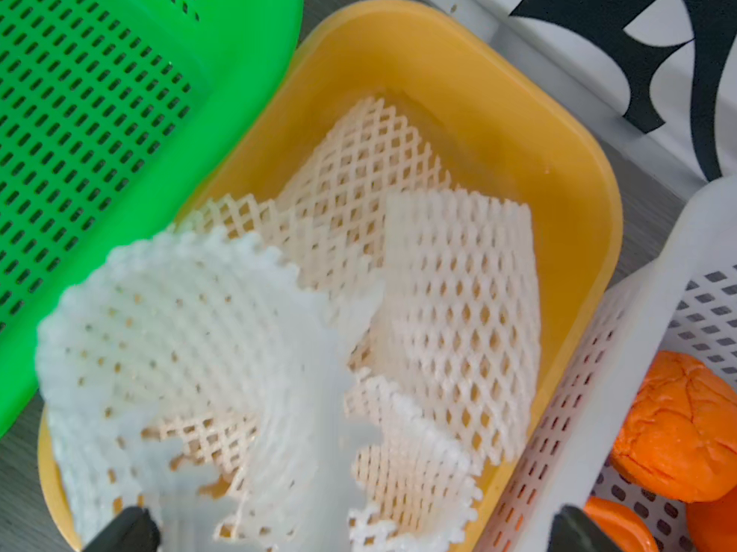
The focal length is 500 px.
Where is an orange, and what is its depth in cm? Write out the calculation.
Location: (682, 449)
Endpoints: (662, 495), (720, 379)
Span in the image = √((720 − 662)² + (495 − 379)²) = 130 px
Actual span ≈ 5.6 cm
Distance from the camera = focal length × actual span ÷ span in the image = 500 × 5.6 ÷ 130 = 21.5 cm
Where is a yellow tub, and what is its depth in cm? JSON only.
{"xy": [513, 148], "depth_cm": 25.5}
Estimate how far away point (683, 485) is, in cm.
22.1
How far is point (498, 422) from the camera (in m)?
0.181
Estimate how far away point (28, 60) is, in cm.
24.8
